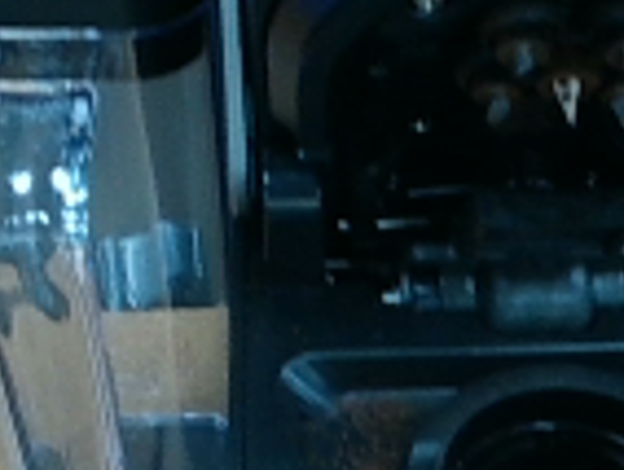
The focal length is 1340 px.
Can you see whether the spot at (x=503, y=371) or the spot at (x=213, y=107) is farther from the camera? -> The spot at (x=213, y=107)
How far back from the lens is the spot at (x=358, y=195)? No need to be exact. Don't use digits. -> Twenty-seven centimetres
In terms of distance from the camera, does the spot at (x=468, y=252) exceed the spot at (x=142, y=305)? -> No
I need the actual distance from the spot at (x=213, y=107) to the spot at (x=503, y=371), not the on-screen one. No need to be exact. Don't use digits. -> Twelve centimetres
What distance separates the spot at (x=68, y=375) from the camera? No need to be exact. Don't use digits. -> Thirty-one centimetres
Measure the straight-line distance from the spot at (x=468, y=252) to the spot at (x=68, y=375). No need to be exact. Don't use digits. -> Ten centimetres
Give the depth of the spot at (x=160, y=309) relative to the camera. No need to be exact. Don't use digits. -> Thirty-five centimetres
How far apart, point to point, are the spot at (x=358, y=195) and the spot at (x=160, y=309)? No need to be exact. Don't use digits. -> Nine centimetres
